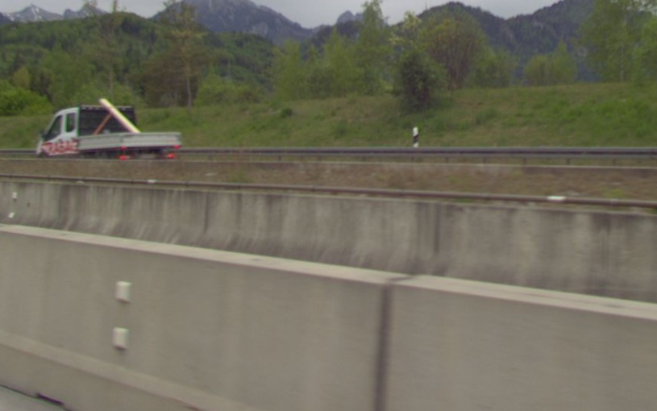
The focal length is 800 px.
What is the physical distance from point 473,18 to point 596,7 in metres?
6.20

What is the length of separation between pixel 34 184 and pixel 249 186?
16.3 ft

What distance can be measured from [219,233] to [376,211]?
2.48 meters

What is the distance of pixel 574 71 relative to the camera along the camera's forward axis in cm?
3829

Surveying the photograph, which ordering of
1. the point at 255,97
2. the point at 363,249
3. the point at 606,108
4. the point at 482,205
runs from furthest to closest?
the point at 255,97 → the point at 606,108 → the point at 363,249 → the point at 482,205

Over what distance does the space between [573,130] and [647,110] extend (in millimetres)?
2666

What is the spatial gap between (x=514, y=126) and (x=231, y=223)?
73.5ft

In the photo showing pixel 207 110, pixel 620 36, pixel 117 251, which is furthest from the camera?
pixel 207 110

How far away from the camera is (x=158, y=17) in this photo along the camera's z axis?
55.6 metres

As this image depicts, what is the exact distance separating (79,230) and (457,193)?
6177 millimetres

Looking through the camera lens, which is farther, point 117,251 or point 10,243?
point 10,243

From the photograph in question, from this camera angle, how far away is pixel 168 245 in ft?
33.8

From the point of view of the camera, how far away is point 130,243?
1083 centimetres

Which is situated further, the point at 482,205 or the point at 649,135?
the point at 649,135

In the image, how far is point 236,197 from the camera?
378 inches

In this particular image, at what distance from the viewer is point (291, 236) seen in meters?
8.97

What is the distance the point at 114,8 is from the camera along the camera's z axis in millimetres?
50557

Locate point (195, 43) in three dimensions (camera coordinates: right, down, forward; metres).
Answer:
(-9.12, -10.86, 55.74)

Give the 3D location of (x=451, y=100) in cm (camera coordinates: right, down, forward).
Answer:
(546, -454, 3526)

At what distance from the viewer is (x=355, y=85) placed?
45.7 meters

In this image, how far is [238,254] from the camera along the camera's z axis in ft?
30.9

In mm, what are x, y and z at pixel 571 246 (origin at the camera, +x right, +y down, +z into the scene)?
(2033, 334, 6639)

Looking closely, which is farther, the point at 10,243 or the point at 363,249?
the point at 10,243
